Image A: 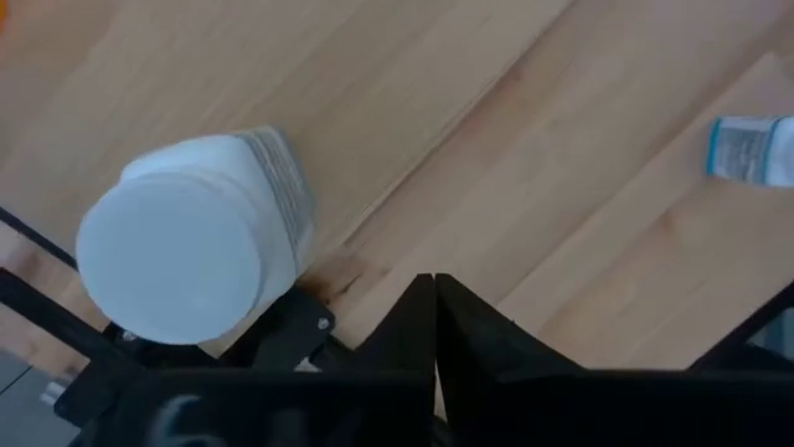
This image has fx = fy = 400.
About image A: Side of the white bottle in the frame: left.
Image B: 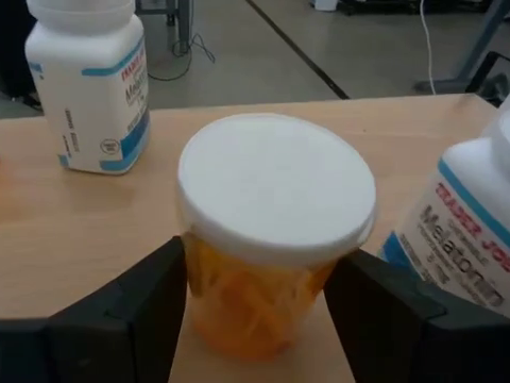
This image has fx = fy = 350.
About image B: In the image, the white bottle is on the left.
